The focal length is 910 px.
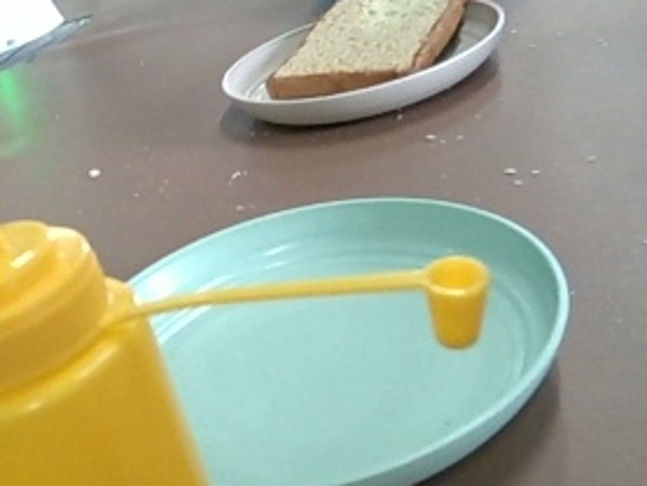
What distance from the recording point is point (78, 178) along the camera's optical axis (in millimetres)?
638

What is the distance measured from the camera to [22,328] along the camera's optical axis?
0.139 metres

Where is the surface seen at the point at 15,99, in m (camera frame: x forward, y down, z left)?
(0.885, -0.146, 0.310)

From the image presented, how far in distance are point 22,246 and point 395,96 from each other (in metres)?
0.453

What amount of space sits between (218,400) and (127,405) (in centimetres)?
20.4

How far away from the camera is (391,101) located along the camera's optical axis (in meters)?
0.587

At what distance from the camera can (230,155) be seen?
0.605 meters

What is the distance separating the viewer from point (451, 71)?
0.588 metres

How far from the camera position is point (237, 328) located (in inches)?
15.72

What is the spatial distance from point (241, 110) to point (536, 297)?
1.235 ft

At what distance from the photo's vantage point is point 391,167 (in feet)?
1.741

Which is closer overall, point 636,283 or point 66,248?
point 66,248

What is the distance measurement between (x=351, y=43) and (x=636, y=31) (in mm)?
185

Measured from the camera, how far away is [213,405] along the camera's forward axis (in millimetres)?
350

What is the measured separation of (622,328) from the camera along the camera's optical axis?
0.353m

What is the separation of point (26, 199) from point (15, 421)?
0.514 metres

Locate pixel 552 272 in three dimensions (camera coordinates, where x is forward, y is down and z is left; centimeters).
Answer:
(34.7, 1.1, -8.2)

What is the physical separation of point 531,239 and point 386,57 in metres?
0.294

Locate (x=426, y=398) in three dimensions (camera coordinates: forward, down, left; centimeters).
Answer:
(33.2, 5.6, -3.6)
